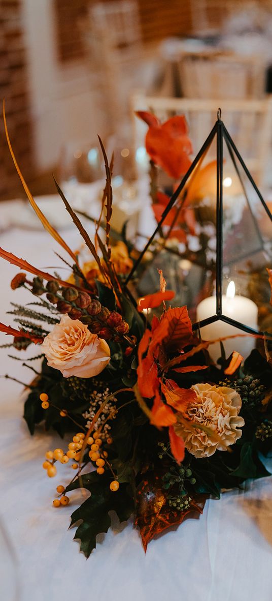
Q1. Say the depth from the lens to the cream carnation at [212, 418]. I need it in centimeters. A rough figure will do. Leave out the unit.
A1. 82

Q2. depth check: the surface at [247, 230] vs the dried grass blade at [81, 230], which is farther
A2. surface at [247, 230]

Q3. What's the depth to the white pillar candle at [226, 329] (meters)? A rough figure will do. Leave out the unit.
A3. 0.92

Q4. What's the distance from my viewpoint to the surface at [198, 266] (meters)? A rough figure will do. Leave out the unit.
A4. 1.17

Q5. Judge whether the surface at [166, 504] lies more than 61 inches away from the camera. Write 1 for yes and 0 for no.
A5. 0

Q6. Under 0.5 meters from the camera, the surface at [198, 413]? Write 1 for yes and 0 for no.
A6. 0

